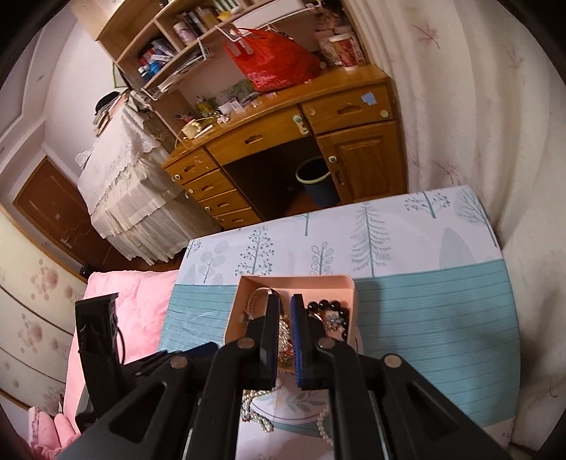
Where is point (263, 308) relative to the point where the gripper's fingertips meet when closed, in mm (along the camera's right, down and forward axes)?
(-34, 69, 213)

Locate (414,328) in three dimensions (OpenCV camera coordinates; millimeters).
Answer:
(163, 106, 221)

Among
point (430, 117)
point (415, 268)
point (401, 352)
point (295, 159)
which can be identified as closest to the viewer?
point (401, 352)

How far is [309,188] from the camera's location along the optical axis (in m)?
1.178

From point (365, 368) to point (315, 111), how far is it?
82.7 cm

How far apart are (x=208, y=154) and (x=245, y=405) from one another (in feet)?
3.311

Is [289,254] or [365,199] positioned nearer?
[289,254]

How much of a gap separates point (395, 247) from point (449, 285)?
101 mm

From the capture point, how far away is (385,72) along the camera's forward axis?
52.1 centimetres

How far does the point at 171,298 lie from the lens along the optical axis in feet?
1.522

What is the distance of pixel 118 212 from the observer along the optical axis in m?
1.314

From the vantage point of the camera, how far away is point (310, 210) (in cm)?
136.7

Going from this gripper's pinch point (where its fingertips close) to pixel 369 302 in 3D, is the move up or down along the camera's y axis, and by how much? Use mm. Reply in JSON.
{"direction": "down", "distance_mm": 42}

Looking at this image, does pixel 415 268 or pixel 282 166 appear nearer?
pixel 415 268

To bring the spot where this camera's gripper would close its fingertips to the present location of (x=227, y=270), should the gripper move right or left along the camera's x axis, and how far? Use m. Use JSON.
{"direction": "left", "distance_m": 0.114}

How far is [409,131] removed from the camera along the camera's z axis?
53.7cm

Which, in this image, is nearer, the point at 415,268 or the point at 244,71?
the point at 415,268

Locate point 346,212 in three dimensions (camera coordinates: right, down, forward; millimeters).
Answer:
(110, -56, 369)

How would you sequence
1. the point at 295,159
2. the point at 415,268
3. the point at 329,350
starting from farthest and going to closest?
the point at 295,159 > the point at 415,268 > the point at 329,350

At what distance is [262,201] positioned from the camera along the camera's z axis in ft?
4.325

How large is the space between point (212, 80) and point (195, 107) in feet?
0.751

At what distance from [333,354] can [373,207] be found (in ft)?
1.065

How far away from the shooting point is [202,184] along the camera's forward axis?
112.2 centimetres

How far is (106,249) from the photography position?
2547mm

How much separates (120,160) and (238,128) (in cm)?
92.0

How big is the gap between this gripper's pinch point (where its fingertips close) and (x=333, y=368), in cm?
6.7

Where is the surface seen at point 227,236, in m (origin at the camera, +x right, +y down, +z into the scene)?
(-0.129, -0.016, 0.484)
